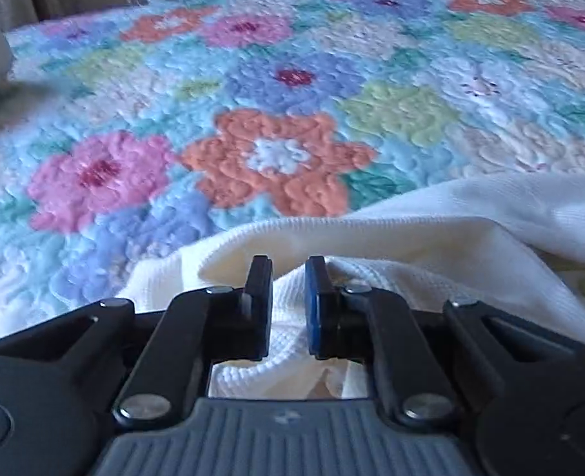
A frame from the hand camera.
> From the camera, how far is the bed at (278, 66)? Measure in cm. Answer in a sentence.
Measured from the camera, the bed at (278, 66) is 57.1 centimeters away.
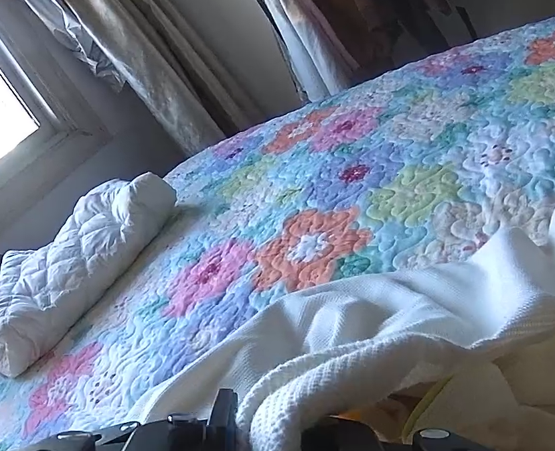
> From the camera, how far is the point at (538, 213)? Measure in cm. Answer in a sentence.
Measured from the camera, the point at (538, 213) is 43.0 centimeters away.
